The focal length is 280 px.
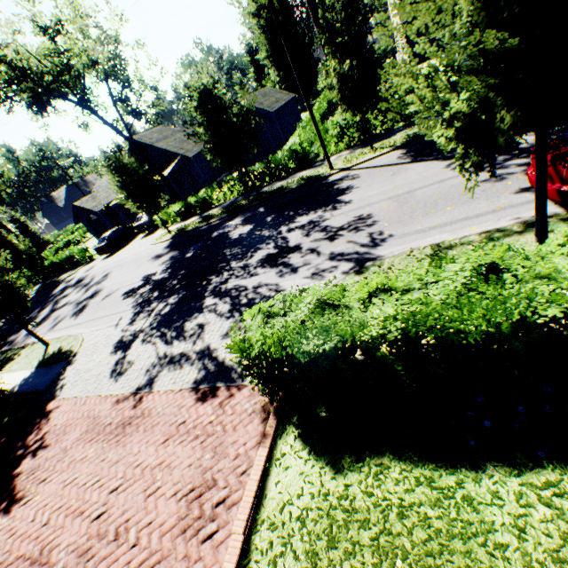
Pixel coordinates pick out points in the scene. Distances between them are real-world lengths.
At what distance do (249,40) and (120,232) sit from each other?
47.1 meters

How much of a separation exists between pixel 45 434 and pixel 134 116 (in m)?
20.9

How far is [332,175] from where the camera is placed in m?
15.1

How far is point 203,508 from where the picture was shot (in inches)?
169

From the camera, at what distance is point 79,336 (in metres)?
13.0

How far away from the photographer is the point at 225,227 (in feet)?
54.0

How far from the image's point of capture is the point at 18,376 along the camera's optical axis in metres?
12.5

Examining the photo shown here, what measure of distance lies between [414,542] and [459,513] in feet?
1.86

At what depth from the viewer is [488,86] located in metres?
3.57

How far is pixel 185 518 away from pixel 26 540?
3.52 m

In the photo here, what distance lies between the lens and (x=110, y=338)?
1138 cm

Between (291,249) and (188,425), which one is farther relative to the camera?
(291,249)

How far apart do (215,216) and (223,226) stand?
9.23 ft

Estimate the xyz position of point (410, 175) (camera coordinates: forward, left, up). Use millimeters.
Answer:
(10750, -4787, 4115)

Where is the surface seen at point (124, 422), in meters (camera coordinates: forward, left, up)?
(6.95, 3.90, -3.38)

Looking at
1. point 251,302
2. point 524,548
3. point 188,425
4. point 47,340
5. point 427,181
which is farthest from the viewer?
point 47,340

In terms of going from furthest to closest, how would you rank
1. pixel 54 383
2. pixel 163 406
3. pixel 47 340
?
pixel 47 340
pixel 54 383
pixel 163 406

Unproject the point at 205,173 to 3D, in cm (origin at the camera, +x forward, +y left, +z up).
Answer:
(3181, 880, 1238)

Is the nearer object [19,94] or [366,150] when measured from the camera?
[366,150]

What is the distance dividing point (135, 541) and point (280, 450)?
253 centimetres

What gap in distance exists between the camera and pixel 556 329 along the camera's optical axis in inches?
119

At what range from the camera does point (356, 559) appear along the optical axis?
313cm

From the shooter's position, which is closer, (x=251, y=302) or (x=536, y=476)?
(x=536, y=476)
